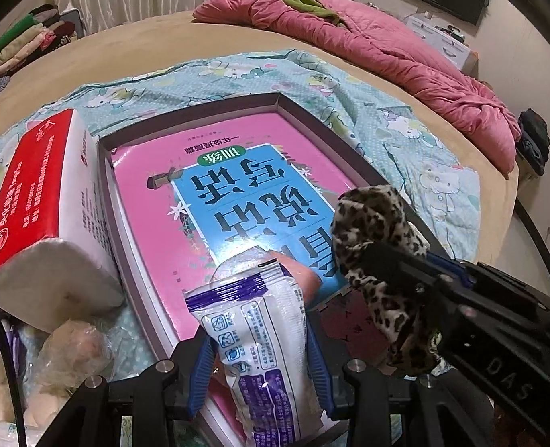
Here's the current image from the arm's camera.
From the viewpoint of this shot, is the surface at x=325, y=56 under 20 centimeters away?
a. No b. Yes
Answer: a. No
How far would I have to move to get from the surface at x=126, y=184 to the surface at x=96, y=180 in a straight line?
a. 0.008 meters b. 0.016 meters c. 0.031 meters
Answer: c. 0.031 meters
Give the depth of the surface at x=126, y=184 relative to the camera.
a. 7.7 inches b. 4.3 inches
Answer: a. 7.7 inches
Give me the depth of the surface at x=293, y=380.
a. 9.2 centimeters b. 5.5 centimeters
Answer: a. 9.2 centimeters
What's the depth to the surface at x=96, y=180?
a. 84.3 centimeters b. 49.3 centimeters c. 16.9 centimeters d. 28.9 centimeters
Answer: c. 16.9 centimeters
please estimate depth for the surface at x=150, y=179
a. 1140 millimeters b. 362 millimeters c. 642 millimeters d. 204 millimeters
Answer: d. 204 millimeters
